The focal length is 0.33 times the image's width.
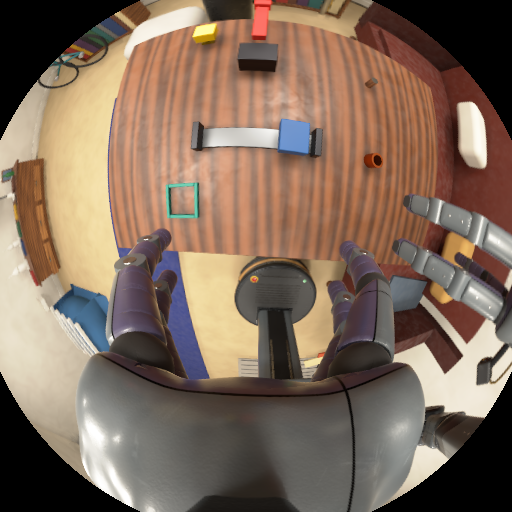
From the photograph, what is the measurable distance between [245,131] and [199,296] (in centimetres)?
143.6

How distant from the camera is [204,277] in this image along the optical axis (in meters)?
1.380

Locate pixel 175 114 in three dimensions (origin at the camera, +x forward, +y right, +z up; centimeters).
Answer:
(25.7, -18.3, 32.1)

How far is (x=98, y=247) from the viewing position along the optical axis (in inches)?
49.89

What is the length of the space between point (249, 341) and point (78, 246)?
2.435m

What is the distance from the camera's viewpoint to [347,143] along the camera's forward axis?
11.18 inches

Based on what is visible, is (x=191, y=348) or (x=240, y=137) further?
(x=191, y=348)

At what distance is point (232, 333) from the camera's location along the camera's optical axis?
1684 millimetres

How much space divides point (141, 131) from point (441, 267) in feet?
1.842

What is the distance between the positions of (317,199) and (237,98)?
29.1 centimetres

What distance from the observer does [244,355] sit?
1.879 m

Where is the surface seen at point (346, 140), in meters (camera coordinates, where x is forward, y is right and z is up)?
(0.281, 0.204, 0.261)

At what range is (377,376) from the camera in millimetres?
25

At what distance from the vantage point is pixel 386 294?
0.062 m

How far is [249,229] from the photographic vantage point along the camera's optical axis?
37.8 cm

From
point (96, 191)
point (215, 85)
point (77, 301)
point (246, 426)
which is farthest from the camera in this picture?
point (77, 301)

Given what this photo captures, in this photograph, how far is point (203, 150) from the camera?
0.989ft

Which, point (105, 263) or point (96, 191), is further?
point (105, 263)

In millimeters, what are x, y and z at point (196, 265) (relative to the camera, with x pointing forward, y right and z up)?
(1332, -489, -78)

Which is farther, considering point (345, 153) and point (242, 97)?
point (345, 153)

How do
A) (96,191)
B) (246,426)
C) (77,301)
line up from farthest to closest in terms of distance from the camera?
(77,301), (96,191), (246,426)

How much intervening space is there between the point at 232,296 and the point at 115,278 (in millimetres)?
1447

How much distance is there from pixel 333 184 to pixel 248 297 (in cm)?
94.8
